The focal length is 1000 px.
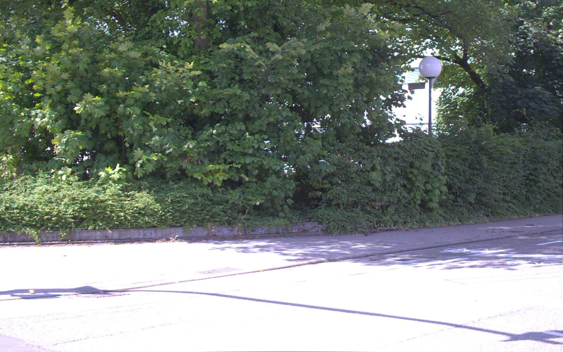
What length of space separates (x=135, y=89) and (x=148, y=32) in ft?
5.87

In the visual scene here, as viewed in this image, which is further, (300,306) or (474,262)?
(474,262)

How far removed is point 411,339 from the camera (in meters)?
8.43

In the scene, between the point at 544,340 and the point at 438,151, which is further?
the point at 438,151

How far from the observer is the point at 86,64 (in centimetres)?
1819

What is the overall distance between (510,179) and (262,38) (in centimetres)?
809

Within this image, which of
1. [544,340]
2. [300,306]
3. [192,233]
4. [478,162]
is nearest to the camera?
[544,340]

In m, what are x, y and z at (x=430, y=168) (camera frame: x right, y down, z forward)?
(3.27, -0.09, 21.77)

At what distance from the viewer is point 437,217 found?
2253 centimetres

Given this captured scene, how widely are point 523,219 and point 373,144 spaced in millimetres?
5946

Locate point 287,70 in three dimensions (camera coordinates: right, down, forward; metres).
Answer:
(0.14, -1.86, 18.41)

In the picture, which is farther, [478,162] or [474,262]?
[478,162]

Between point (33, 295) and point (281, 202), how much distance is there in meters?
8.23

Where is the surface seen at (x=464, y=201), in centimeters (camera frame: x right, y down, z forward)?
(432, 68, 2352)

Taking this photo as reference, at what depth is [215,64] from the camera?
20.0m

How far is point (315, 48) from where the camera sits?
61.5 ft

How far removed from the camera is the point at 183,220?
60.4 ft

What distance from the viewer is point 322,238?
737 inches

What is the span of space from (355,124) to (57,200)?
6.15 m

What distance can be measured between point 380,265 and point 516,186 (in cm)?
1102

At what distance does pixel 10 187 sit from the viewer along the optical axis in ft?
58.5

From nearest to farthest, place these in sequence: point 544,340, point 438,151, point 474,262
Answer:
point 544,340
point 474,262
point 438,151

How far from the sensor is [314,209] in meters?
20.5
